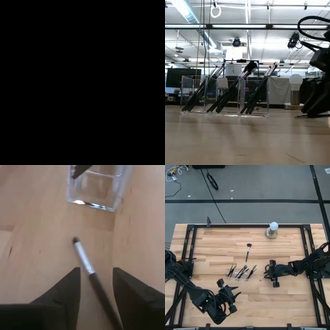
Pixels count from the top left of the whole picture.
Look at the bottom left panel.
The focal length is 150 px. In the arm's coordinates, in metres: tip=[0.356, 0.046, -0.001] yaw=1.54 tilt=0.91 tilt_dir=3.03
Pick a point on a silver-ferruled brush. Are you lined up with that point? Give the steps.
Silver-ferruled brush: pixel (85, 261)
Going straight down, the gripper lands at: (95, 280)
Gap right in the image ~ -0.008 m
Gap up in the image ~ 0.016 m
Image right, in the arm's axes = (cos(yaw), sin(yaw)) = (cos(1.54), sin(1.54)) = (0.031, 1.000)
Image up, in the arm's axes = (-sin(yaw), cos(yaw)) = (-1.000, 0.031)
Move = gap right * image right + gap up * image up = -0.008 * (0.031, 1.000) + 0.016 * (-1.000, 0.031) = (-0.016, -0.008) m
Goal = tip + move = (0.356, 0.046) + (-0.016, -0.008) = (0.340, 0.038) m
Distance to move = sqrt((-0.016)**2 + (-0.008)**2) = 0.018 m
Lined up (within 0.02 m)? 0.018 < 0.02, so yes
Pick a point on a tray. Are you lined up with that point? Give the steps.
Tray: pixel (96, 188)
Going straight down, the gripper lands at: (95, 280)
Gap right in the image ~ 0.006 m
Gap up in the image ~ 0.112 m
Image right, in the arm's axes = (cos(yaw), sin(yaw)) = (cos(1.54), sin(1.54)) = (0.031, 1.000)
Image up, in the arm's axes = (-sin(yaw), cos(yaw)) = (-1.000, 0.031)
Move = gap right * image right + gap up * image up = 0.006 * (0.031, 1.000) + 0.112 * (-1.000, 0.031) = (-0.112, 0.009) m
Goal = tip + move = (0.356, 0.046) + (-0.112, 0.009) = (0.244, 0.055) m
Distance to move = sqrt((-0.112)**2 + 0.009**2) = 0.112 m
Lined up (within 0.02 m)? 0.112 >= 0.02, so no
